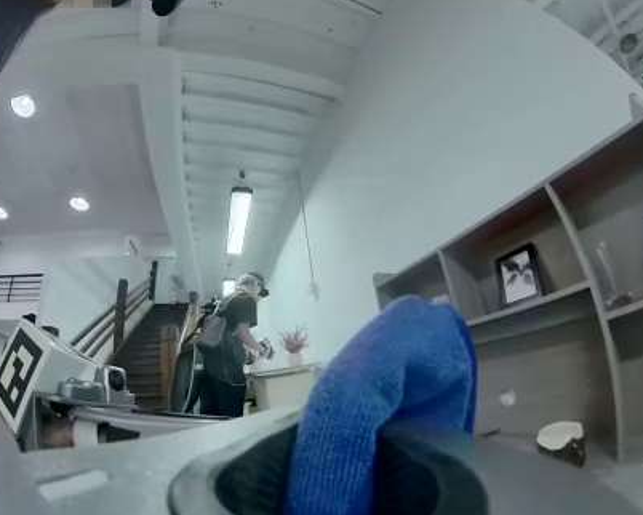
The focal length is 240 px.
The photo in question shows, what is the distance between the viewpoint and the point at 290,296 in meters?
2.539

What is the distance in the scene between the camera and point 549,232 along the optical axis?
449 mm

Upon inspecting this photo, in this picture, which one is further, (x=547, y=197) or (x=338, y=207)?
(x=338, y=207)

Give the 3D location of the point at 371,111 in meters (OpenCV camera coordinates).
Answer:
(0.274, -0.838, 1.268)

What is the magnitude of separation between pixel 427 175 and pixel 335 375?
980mm

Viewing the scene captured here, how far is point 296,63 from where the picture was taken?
1455 millimetres

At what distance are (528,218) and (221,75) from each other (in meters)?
2.006

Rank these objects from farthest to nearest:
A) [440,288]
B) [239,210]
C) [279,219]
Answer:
[279,219]
[239,210]
[440,288]

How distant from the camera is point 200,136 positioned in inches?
76.40

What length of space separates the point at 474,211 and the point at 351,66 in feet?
4.937

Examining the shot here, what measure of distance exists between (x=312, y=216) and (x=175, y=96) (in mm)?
1366

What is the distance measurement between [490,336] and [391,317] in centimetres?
66.1

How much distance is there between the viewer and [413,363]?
8.6cm

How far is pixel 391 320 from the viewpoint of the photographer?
0.311 ft

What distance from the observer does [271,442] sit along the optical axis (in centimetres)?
6.7

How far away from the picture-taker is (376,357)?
8.2cm

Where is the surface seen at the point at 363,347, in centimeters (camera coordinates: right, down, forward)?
(1.6, 3.4, 8.6)

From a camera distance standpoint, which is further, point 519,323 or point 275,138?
point 275,138

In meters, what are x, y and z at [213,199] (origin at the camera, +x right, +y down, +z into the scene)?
(-1.235, -0.684, 2.663)

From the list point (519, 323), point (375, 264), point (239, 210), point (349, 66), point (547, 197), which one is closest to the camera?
point (547, 197)

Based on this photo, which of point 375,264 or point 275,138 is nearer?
point 375,264

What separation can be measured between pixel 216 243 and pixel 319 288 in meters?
2.235

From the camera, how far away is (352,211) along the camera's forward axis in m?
1.432
